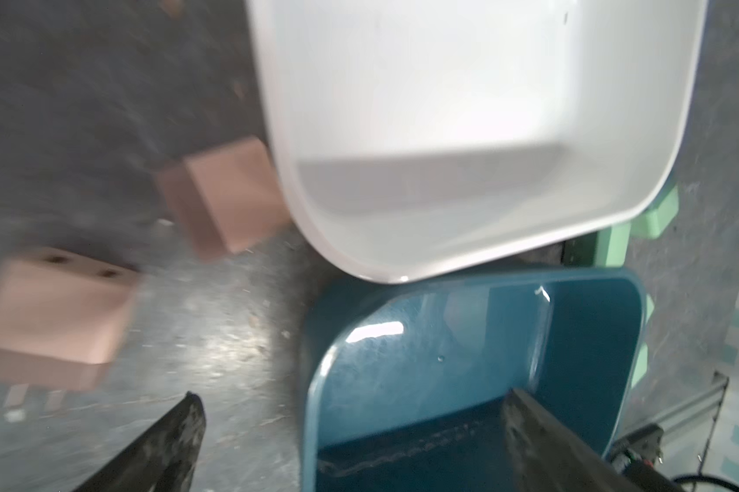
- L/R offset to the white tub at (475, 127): right: 83 mm
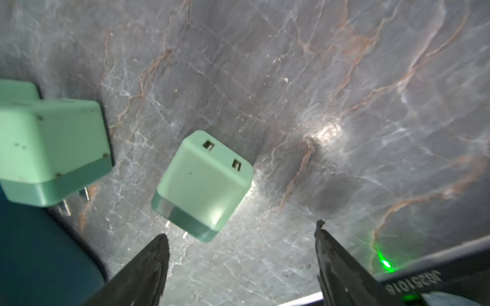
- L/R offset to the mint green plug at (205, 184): left: 19 mm
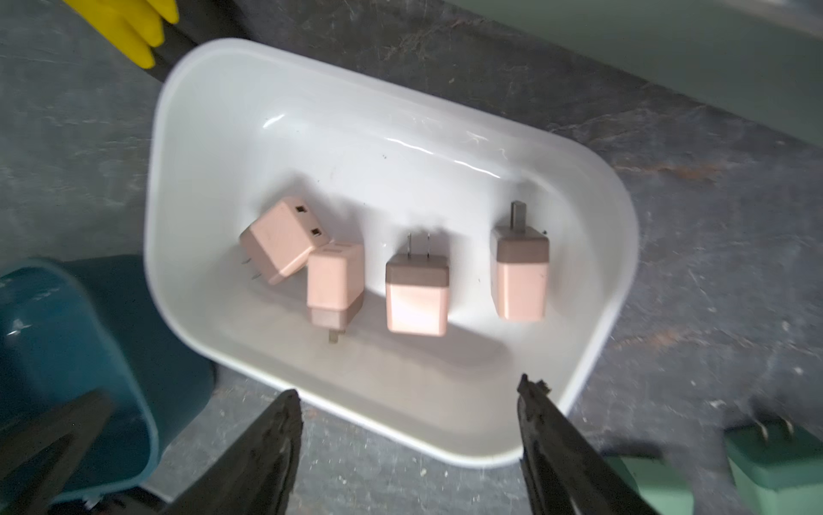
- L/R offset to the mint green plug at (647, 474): right: 160 mm
